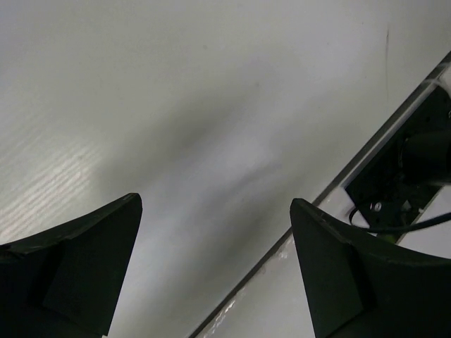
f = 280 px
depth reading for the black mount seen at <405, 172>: 12.9 inches
